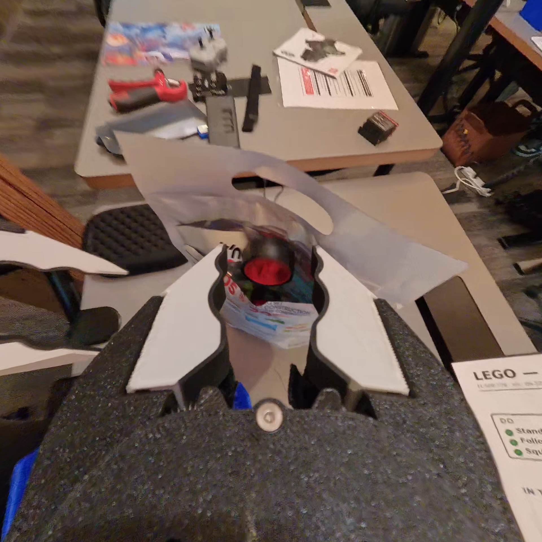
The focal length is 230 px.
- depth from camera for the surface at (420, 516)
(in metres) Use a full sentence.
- The z-distance from the camera to the surface at (420, 516) is 0.039 metres.
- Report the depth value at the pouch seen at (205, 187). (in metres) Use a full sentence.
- The pouch seen at (205, 187) is at a depth of 0.152 metres.
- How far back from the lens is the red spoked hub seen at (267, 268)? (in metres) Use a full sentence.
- The distance from the camera to the red spoked hub seen at (267, 268) comes out to 0.167 metres.
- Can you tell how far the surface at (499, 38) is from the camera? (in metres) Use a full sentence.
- Measured from the camera, the surface at (499, 38) is 1.313 metres away.
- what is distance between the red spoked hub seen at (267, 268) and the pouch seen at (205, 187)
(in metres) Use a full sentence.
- As the crow flies, the red spoked hub seen at (267, 268) to the pouch seen at (205, 187) is 0.070 metres.
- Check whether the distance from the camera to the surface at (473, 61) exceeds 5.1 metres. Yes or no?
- no
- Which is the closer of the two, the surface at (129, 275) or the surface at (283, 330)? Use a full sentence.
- Of the surface at (129, 275) and the surface at (283, 330), the lower depth value goes to the surface at (283, 330).
